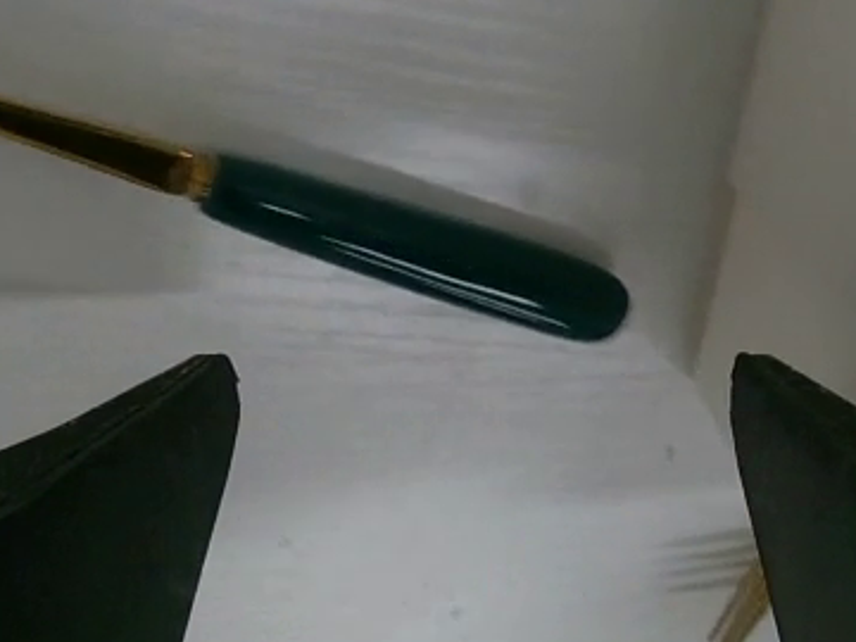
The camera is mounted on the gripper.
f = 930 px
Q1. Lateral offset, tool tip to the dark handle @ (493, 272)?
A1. right 0.2 centimetres

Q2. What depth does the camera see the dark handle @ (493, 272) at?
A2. approx. 16.9 centimetres

